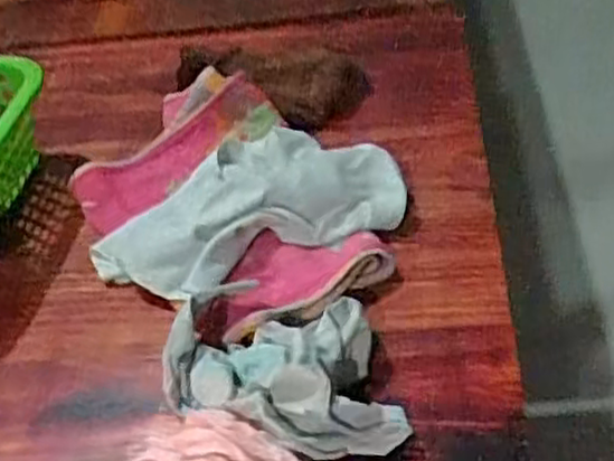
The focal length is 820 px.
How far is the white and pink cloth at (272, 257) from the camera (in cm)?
57.8
